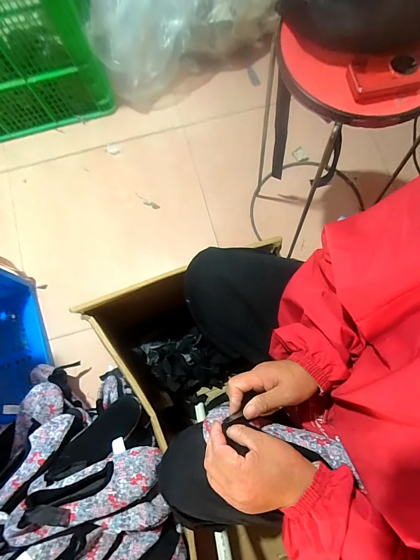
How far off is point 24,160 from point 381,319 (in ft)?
4.24

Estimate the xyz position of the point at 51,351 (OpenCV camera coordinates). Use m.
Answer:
(-0.457, 0.228, 0.923)

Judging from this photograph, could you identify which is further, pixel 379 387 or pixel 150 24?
pixel 150 24

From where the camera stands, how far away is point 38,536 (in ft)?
1.50

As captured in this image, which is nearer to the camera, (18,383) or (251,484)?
(251,484)

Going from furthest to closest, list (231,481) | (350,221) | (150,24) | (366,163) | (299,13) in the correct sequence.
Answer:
1. (150,24)
2. (366,163)
3. (299,13)
4. (350,221)
5. (231,481)

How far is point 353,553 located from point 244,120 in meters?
1.23

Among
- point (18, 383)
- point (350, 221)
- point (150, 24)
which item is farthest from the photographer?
point (150, 24)

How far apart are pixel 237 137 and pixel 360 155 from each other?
0.42 metres

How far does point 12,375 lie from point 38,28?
97.2 cm

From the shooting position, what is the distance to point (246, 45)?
4.145 feet

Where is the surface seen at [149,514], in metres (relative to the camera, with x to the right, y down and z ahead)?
(-0.105, 0.417, 0.478)

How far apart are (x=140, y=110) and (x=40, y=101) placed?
0.31m

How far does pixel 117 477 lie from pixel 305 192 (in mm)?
935

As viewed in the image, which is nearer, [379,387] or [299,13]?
[379,387]

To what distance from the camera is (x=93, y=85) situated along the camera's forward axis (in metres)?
1.17

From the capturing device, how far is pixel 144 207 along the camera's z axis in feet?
3.51

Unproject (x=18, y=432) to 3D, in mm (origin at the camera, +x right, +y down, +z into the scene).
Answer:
(-440, 369, 707)

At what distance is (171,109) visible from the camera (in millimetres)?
1192

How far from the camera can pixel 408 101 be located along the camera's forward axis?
500mm

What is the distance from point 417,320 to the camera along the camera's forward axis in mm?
283

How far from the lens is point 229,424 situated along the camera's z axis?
0.34 meters

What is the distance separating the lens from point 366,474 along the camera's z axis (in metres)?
0.29
